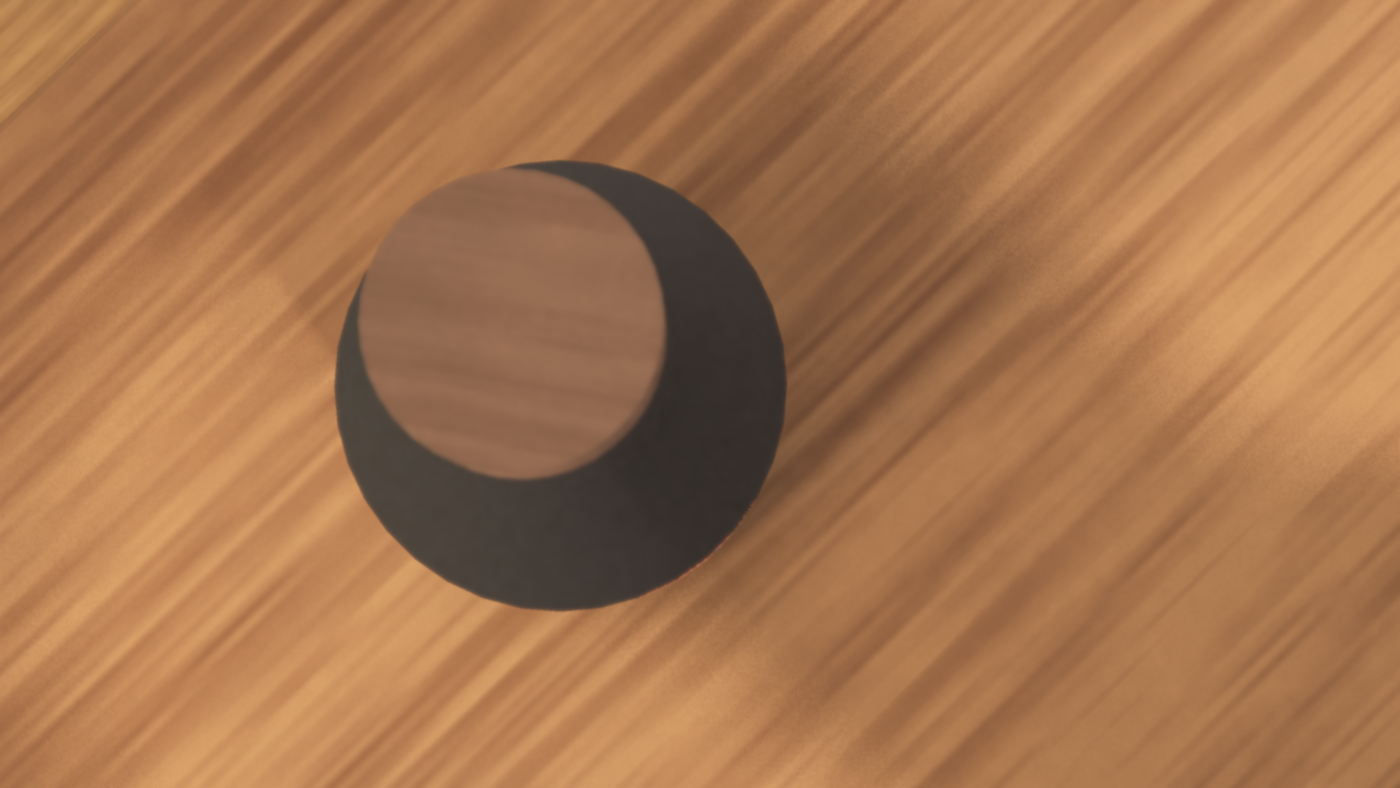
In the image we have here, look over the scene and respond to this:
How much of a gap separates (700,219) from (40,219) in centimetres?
18.8

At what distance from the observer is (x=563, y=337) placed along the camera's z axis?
0.266m

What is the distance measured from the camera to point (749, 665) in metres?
0.494

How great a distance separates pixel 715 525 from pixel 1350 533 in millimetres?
185

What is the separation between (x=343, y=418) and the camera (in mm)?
355

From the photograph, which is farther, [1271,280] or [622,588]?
[1271,280]

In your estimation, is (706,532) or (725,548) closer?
(706,532)

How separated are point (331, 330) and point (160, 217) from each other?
38 millimetres

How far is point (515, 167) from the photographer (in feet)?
1.179

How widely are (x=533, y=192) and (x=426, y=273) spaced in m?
0.013

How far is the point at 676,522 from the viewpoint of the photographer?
0.342m

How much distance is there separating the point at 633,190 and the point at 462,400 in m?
0.091

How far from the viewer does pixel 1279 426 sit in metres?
0.497

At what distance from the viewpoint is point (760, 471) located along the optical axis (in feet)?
1.166

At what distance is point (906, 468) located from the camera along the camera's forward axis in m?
0.496

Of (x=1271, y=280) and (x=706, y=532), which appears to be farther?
(x=1271, y=280)

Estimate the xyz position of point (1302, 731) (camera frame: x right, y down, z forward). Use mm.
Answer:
(110, 61, 493)

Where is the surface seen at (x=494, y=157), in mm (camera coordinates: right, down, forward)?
(-38, -44, 500)

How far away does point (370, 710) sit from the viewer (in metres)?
0.494

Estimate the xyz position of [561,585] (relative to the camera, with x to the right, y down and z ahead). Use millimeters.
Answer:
(-18, 25, 348)

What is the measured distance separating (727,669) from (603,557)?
0.157 metres
